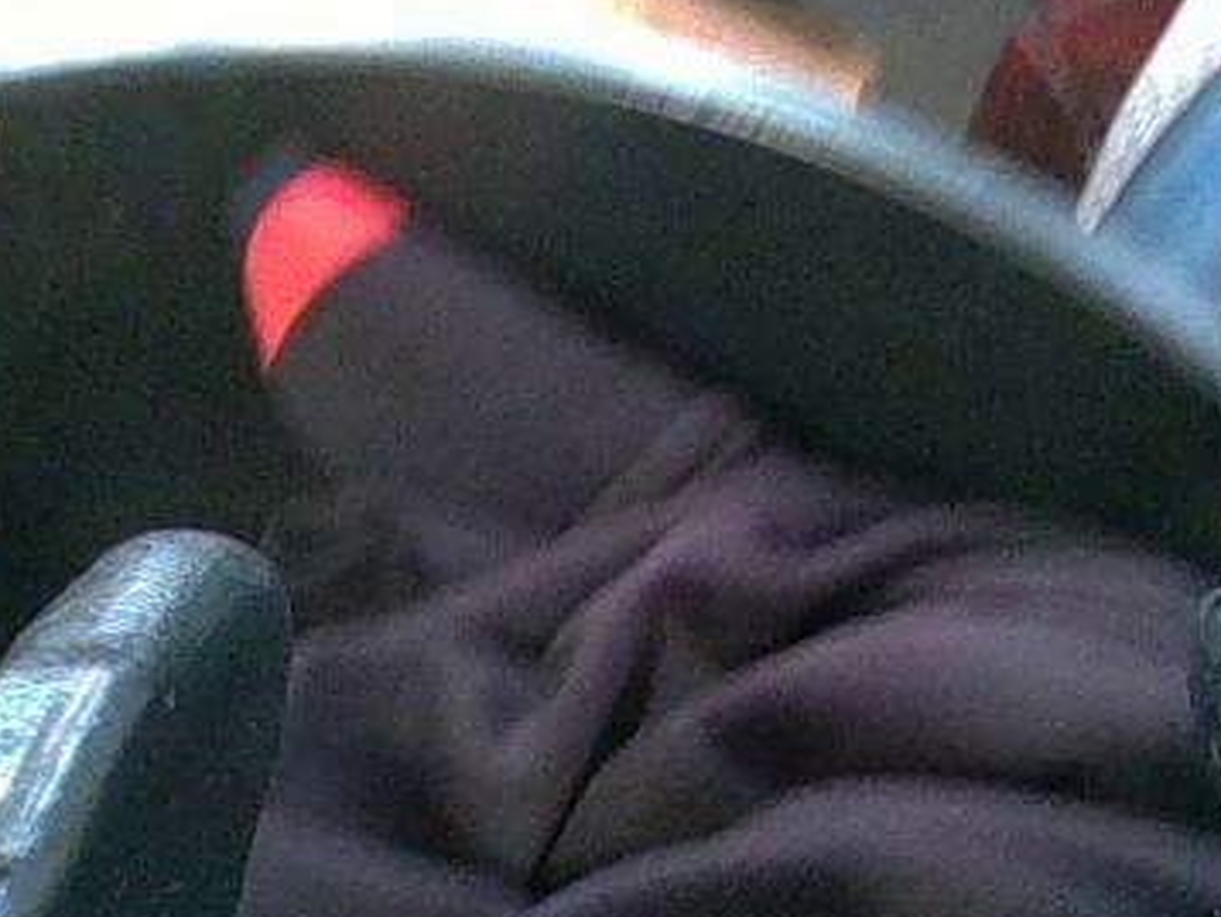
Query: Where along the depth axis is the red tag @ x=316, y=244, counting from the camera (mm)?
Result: The camera is 220 mm from the red tag @ x=316, y=244.
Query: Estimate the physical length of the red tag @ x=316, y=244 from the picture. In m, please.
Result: I'd say 0.029 m.
